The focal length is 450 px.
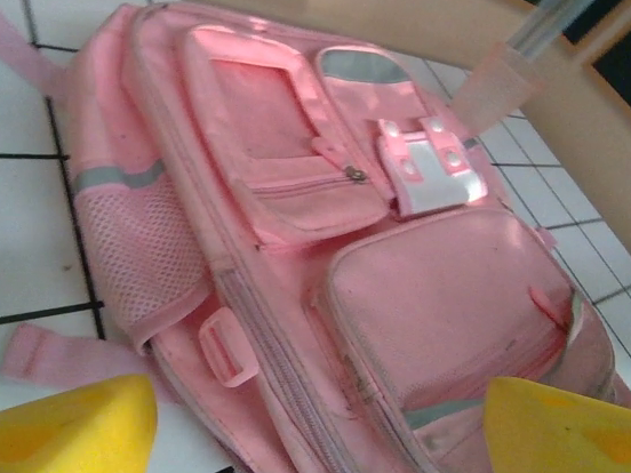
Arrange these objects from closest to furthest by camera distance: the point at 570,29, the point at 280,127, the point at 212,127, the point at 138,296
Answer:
the point at 138,296
the point at 212,127
the point at 280,127
the point at 570,29

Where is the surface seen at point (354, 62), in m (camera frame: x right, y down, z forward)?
(0.033, -0.147, 0.379)

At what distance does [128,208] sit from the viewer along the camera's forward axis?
8.82 inches

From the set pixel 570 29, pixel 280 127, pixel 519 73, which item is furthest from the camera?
pixel 570 29

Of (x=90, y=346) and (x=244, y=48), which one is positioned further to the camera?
(x=244, y=48)

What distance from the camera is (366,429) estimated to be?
8.44 inches

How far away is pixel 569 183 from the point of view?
67.5cm

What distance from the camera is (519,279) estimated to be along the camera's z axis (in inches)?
12.81

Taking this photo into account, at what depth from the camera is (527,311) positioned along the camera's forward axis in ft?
1.016

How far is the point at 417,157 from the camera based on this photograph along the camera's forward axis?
14.03 inches

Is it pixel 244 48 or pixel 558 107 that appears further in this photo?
pixel 558 107

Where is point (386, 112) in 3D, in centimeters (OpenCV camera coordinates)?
(5.9, -10.3, 37.5)

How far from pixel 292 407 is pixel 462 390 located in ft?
0.304

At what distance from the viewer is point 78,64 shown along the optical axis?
0.837 ft

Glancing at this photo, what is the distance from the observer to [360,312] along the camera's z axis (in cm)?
23.8

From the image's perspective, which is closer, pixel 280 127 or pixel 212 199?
pixel 212 199

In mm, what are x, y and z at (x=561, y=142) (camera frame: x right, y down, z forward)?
(409, -157, 748)

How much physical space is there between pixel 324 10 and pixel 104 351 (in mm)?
484

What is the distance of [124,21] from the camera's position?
0.270m

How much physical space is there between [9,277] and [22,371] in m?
0.049

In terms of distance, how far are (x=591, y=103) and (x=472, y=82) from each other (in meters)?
0.298

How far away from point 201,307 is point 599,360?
0.834 feet

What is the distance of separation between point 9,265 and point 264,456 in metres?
0.157
